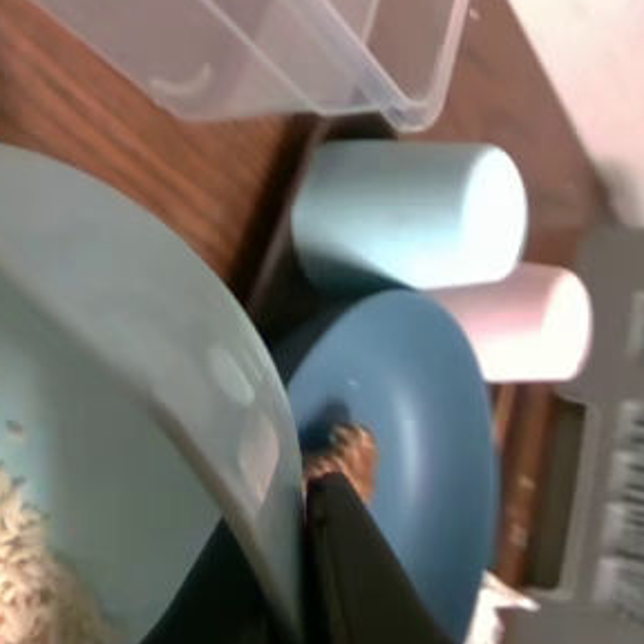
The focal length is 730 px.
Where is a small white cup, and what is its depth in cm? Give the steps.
Position in the image: (412, 209)
Edge pixels: (291, 215), (528, 215)
Size in the image = 528 - 291 = 237 px
Physical size ≈ 10.3 cm
Depth = focal length · physical size / size in the image = 730 · 10.3 / 237 = 31.7 cm
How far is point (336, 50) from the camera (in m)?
0.196
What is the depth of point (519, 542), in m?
0.543
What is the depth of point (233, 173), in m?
0.302
